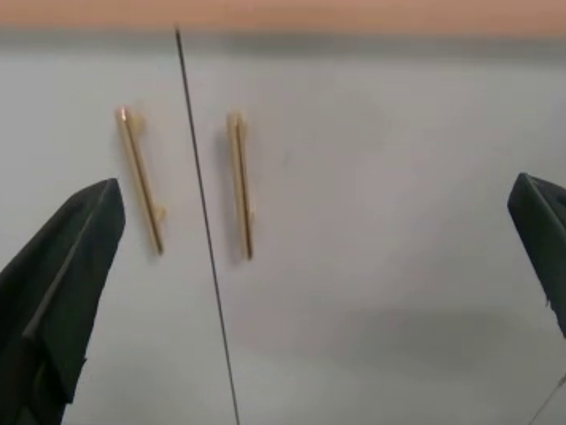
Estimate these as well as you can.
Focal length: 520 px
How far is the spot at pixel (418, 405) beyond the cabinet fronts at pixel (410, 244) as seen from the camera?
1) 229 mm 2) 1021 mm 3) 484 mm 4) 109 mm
1
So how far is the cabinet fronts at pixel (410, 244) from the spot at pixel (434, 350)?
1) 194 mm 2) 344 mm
1
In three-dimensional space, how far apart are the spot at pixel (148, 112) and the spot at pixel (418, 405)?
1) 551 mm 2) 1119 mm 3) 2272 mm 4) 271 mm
1
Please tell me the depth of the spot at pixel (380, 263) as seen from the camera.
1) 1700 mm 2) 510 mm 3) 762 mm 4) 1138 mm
2
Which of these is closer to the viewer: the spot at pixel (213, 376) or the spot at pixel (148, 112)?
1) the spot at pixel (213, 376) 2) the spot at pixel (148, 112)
2
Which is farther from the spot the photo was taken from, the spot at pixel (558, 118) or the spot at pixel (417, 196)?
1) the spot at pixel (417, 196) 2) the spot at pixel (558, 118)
1
